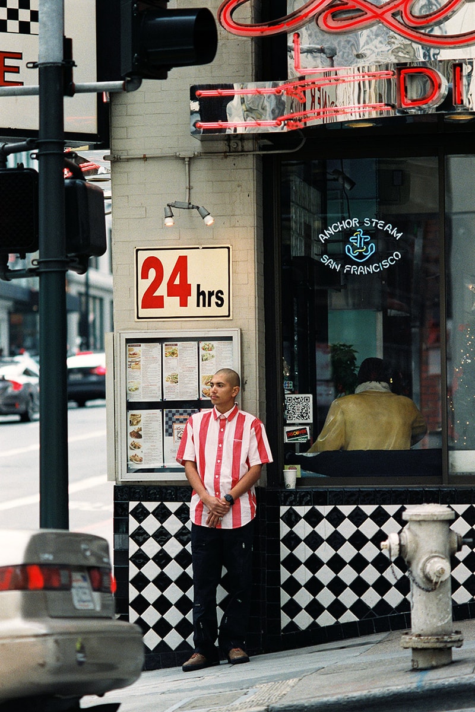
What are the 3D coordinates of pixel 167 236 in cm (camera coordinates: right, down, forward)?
(-56, -97, 1820)

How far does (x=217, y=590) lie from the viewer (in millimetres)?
17609

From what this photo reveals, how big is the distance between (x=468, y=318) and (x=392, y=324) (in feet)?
2.01

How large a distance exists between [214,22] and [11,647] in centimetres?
450

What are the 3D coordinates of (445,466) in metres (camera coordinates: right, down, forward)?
(1.66, 0.88, 18.00)

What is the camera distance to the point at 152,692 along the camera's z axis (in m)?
15.4

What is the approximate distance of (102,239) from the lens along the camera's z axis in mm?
13883

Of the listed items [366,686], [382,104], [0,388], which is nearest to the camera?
[366,686]

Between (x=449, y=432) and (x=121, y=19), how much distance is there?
21.3 ft

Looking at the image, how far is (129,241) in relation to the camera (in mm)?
18312

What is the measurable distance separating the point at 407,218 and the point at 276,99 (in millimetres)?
1999

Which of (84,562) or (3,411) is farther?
(3,411)

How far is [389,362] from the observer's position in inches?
725

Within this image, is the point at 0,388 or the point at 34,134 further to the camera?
the point at 0,388

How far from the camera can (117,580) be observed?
58.6 feet

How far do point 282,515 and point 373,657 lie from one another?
100 inches

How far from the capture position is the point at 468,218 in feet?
60.1

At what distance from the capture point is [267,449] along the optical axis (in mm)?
16875

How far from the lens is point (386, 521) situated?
1762 cm

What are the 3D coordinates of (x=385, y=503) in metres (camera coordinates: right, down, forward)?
(1.15, 1.15, 17.66)

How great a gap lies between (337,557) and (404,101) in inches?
152

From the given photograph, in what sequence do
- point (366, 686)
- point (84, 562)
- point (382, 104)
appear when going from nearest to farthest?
1. point (84, 562)
2. point (366, 686)
3. point (382, 104)

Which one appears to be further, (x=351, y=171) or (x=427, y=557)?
(x=351, y=171)
